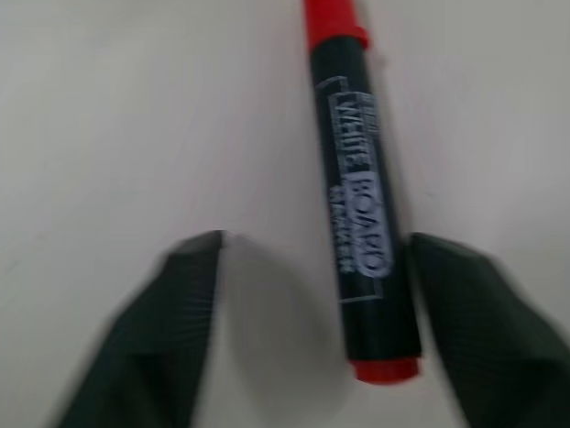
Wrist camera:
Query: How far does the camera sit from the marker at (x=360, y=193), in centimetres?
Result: Roughly 9.2 cm from the viewpoint.
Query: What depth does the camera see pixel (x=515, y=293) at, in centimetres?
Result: Close to 6.8 cm.
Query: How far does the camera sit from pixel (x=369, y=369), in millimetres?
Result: I'd say 82 mm.
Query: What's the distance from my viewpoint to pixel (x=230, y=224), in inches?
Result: Approximately 4.1 in.
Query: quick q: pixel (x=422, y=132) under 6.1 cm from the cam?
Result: No
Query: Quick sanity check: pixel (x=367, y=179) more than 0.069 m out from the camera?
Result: Yes
